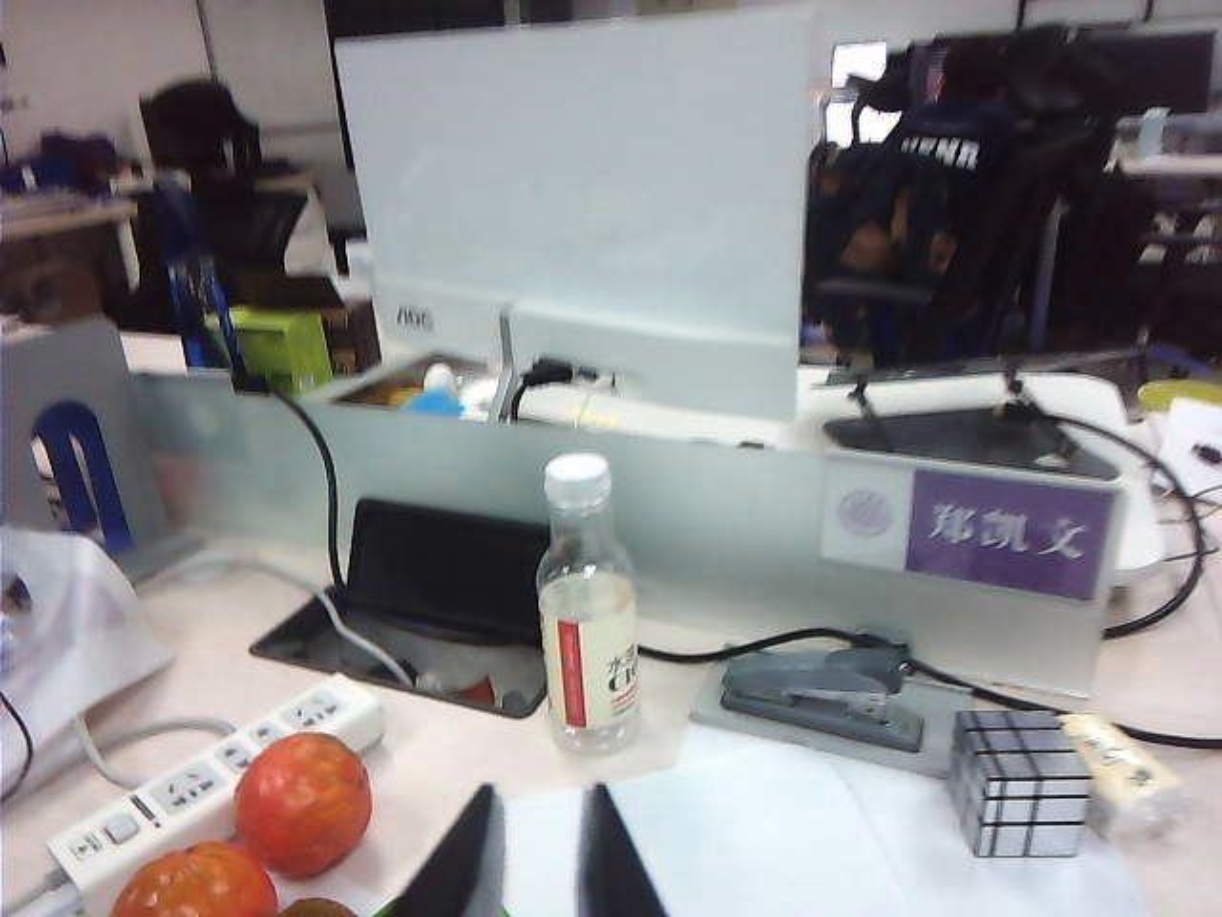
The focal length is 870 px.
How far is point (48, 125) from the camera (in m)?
3.873
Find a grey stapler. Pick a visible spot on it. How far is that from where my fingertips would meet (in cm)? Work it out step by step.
Where the fingertips would meet: pixel (540, 794), depth ~ 9.6 cm
Grey stapler: pixel (829, 692), depth ~ 58.4 cm
Forward = object depth - fingertip depth = 58.4 - 9.6 = 48.8 cm
Right of the fingertips ~ 14.8 cm
Down from the fingertips ~ 12.1 cm
Total distance = sqrt(forward**2 + right**2 + down**2) = sqrt(48.8**2 + 14.8**2 + 12.1**2) = 52.4 cm
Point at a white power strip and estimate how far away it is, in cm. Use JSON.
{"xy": [184, 807], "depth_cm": 51.8}
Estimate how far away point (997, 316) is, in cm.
155.9
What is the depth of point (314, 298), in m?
1.073
